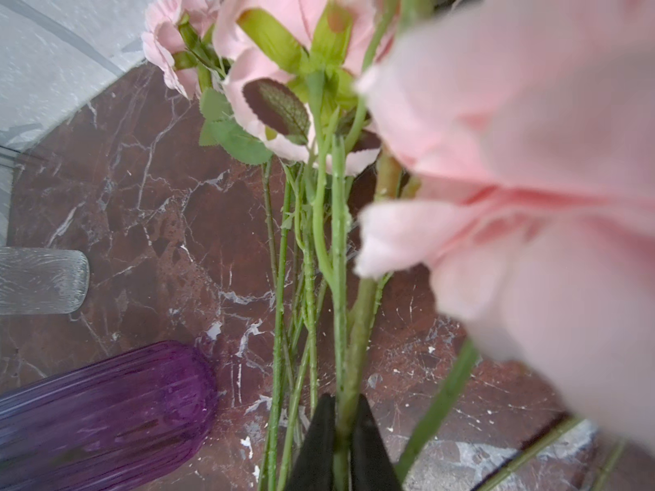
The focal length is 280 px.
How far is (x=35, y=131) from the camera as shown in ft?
1.912

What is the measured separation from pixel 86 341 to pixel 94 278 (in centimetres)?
8.0

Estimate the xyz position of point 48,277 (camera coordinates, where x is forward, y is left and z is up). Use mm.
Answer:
(370, 357, -38)

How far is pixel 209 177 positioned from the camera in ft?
1.041

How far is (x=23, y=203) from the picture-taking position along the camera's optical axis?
54.9 cm

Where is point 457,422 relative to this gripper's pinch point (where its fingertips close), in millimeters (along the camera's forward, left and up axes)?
(83, -82, -58)

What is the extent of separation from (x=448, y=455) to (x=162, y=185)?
15.36 inches

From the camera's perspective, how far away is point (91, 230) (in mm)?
421

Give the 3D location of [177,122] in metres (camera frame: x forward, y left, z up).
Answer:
(0.359, 0.189, 0.145)

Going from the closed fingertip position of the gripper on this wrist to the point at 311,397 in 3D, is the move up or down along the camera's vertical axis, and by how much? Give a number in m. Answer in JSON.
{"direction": "down", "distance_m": 0.061}

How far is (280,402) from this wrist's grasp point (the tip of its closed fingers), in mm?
156

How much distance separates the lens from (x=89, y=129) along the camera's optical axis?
1.520ft

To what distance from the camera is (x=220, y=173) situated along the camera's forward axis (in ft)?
1.018

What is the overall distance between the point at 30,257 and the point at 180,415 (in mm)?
306

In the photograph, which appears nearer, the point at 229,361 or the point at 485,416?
the point at 485,416

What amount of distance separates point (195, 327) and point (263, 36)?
0.884 ft

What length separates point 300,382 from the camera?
21.9 cm

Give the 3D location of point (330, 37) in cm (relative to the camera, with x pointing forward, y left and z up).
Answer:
(10.8, -0.1, 7.6)

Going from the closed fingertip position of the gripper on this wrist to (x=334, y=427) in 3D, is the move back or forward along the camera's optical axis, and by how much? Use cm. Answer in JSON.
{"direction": "back", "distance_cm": 1.7}

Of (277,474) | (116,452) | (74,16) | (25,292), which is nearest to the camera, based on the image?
(116,452)

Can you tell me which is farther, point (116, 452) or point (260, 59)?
point (116, 452)

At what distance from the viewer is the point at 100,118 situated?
45.2 cm

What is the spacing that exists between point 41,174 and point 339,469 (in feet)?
2.357

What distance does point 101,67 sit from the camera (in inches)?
18.21

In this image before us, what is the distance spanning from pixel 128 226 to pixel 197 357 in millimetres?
211

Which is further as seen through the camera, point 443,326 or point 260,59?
point 443,326

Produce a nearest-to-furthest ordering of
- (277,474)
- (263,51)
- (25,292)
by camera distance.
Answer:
(263,51) < (277,474) < (25,292)
